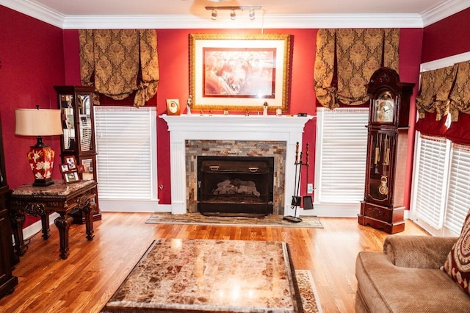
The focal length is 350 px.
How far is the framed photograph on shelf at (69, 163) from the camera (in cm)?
403.9
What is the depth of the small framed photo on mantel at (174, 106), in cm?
487.9
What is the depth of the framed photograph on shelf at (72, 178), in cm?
391.0
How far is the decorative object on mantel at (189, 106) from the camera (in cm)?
491.0
